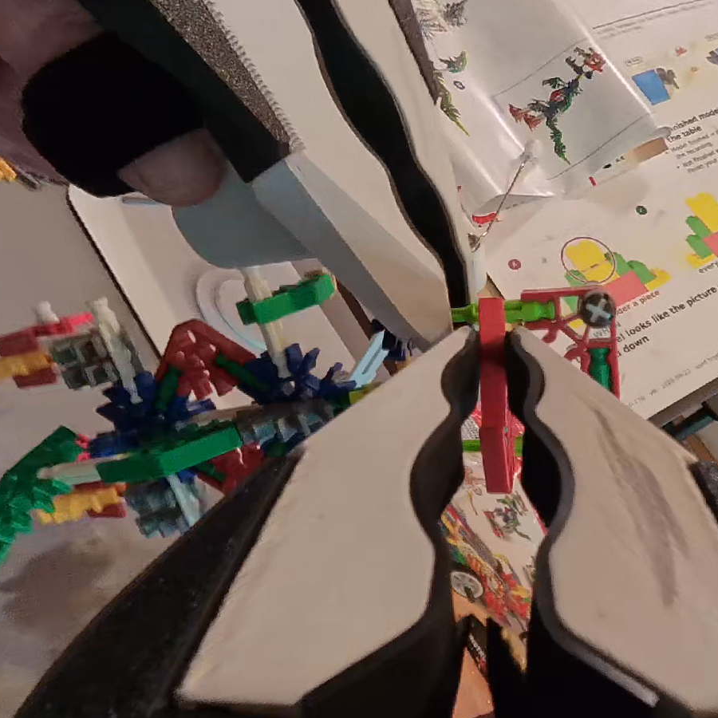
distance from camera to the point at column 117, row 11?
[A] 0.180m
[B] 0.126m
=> B
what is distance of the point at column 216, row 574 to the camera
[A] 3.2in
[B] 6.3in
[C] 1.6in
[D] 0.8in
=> A
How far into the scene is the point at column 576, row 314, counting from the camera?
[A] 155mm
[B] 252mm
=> A
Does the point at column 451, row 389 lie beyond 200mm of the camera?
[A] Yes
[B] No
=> B
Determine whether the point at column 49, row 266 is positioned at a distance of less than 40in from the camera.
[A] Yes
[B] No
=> A
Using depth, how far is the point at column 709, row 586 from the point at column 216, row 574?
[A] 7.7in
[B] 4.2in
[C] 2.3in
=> C
